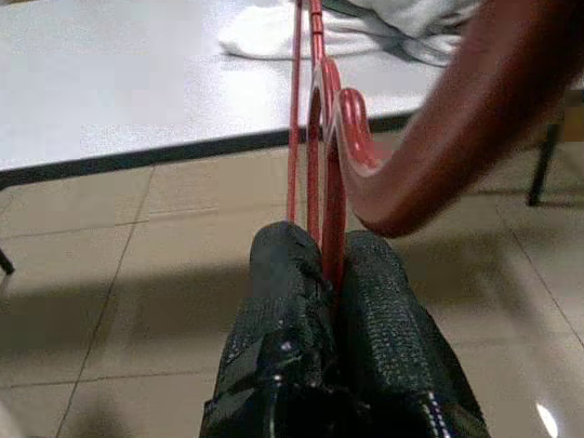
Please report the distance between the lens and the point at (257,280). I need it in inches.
approx. 2.8 inches
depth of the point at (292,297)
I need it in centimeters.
approx. 6.4 centimeters
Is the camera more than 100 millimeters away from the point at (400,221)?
no
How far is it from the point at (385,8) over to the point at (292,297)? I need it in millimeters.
approx. 383 millimeters
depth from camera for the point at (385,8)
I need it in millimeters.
approx. 381 millimeters
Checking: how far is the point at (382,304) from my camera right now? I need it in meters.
approx. 0.067 meters
